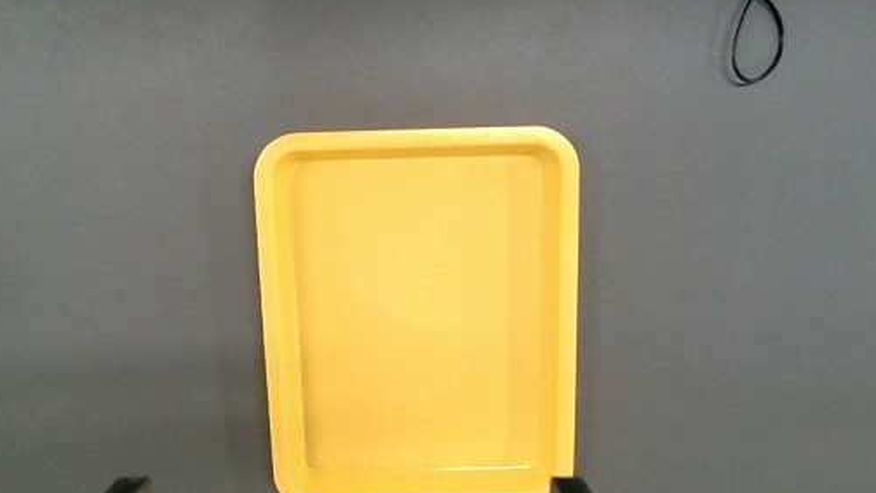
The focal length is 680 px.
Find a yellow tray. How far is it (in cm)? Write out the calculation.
Position in the image: (422, 323)
Opposite edges: (264, 325), (577, 316)
Size in the image = sqrt((577 - 264)^2 + (325 - 316)^2) = 313 px
Physical size: about 26.5 cm
Distance from the camera = focal length * physical size / size in the image = 680 * 26.5 / 313 = 57.6 cm
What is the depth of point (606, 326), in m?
0.60
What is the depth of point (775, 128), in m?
0.56
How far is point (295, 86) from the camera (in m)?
0.57
